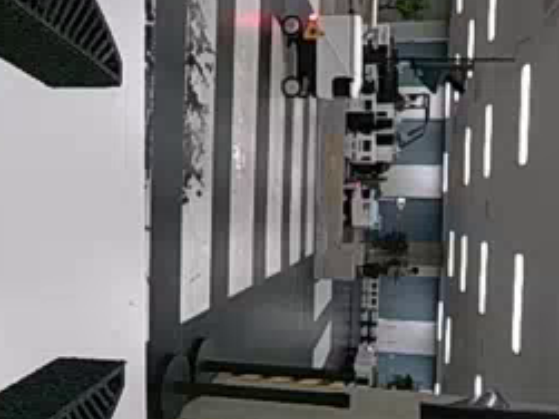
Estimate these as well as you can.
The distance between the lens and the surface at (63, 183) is 47.7 cm.
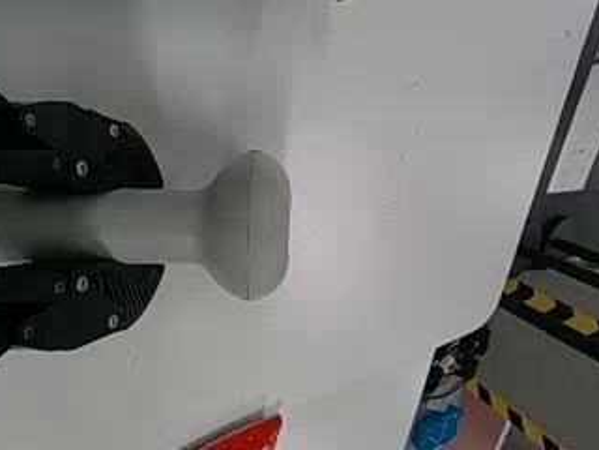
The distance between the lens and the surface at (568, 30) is 35.9 cm.
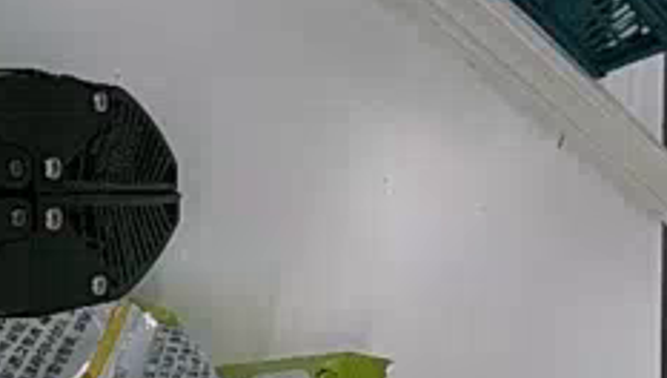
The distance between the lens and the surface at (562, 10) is 40.0 cm.
